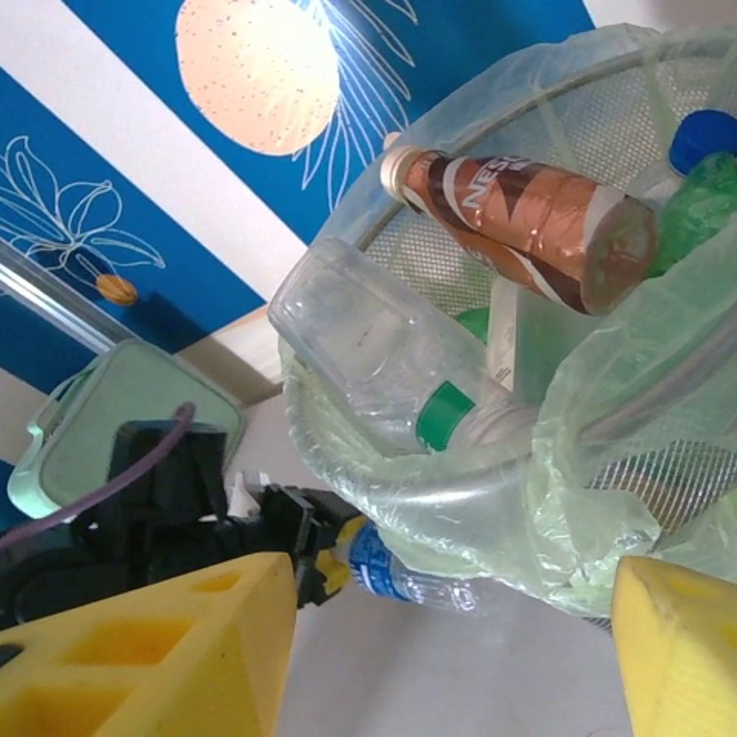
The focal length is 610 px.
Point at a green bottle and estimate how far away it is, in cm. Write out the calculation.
Position in the image: (716, 188)
Endpoints: (649, 270), (736, 164)
Size in the image = sqrt((736 - 649)^2 + (270 - 164)^2) = 137 px
Physical size: about 5.6 cm
Depth = focal length * physical size / size in the image = 610 * 5.6 / 137 = 24.9 cm
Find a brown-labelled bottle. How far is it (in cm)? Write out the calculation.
Position in the image: (556, 231)
Endpoints: (493, 269), (537, 163)
Size in the image = sqrt((537 - 493)^2 + (269 - 163)^2) = 115 px
Physical size: about 5.2 cm
Depth = focal length * physical size / size in the image = 610 * 5.2 / 115 = 27.6 cm
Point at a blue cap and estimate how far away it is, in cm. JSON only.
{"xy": [710, 131], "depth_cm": 27.2}
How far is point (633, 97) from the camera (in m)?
0.32
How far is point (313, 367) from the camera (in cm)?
27.5
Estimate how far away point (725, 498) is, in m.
0.20
